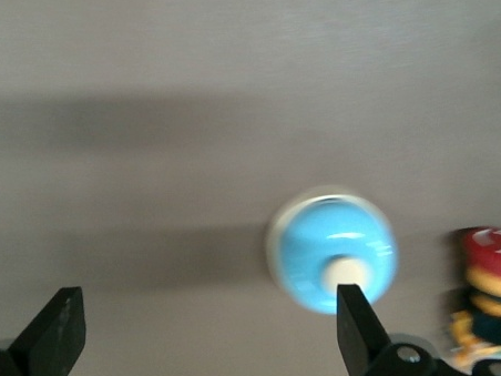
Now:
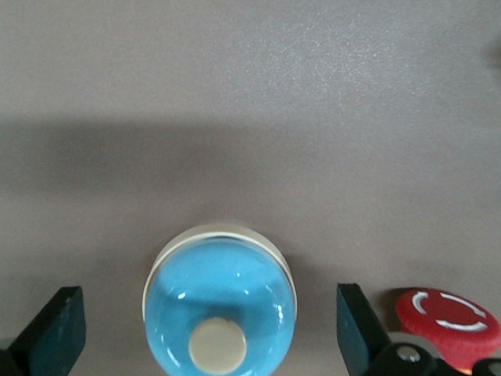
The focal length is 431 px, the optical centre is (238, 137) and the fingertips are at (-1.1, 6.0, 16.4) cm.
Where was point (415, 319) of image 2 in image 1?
[478, 251]
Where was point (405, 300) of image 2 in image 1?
[469, 236]
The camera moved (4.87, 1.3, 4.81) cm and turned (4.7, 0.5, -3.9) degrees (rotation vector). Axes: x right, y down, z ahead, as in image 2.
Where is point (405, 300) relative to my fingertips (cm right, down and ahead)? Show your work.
Match in image 1: (469, 236)
Lens distortion: small
With the camera's turn undone = (469, 236) rotated by (-4.7, -0.5, 3.9) degrees = (461, 289)
Disparity in x = 461 − 405 = 56 px
Pixels from centre = 461 − 238 = 223 px
Depth = (focal length × move right − pixels from centre × move ahead) ÷ disparity = (431 × 4.87 − 223 × 4.81) ÷ 56 = (2098.97 − 1072.63) ÷ 56 = 1026.34 ÷ 56 = 18.3 cm
Right of the camera = (x − centre x) × depth ÷ focal length = (405 − 238) × 18.3 ÷ 431 = 7.1 cm
Down from the camera = (y − centre y) × depth ÷ focal length = (300 − 137) × 18.3 ÷ 431 = 6.9 cm
From the fingertips = (right, down, depth) − fingertips = (7.1, 6.9, 18.3) − (-1.1, 6.0, 16.4) = (8.2, 0.9, 1.9) cm
Between the fingers? no
